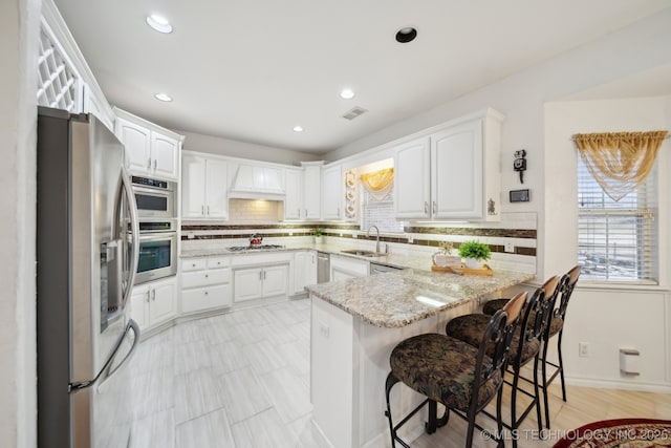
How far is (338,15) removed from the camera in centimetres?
166

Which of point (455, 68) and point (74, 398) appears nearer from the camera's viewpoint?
point (74, 398)

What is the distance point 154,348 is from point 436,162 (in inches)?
141

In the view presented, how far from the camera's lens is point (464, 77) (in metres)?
2.38

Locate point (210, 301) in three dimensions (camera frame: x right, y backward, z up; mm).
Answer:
(-1755, -3500, -1087)

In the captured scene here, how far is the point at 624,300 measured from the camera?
2.03 meters

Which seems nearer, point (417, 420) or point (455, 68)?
point (417, 420)

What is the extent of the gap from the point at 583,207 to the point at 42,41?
3746 mm

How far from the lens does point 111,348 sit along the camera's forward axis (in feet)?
3.72

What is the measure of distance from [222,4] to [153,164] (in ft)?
6.88

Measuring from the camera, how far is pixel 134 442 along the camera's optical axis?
1.53 meters

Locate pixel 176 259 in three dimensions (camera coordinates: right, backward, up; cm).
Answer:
(-206, -323, -46)

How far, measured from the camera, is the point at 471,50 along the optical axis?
2004 millimetres

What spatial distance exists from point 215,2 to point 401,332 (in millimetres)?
2353

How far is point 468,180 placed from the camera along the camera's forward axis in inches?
93.9

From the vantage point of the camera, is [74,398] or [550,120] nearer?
[74,398]

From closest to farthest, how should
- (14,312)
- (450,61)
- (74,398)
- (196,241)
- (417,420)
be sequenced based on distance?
1. (14,312)
2. (74,398)
3. (417,420)
4. (450,61)
5. (196,241)

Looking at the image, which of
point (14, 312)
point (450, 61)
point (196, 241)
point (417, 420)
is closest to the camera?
point (14, 312)

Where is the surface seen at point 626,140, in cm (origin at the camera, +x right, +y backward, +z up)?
(234, -201, 67)

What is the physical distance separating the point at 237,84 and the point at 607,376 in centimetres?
419

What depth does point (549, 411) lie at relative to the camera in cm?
178

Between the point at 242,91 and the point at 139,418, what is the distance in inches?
115

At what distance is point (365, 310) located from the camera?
1245 millimetres
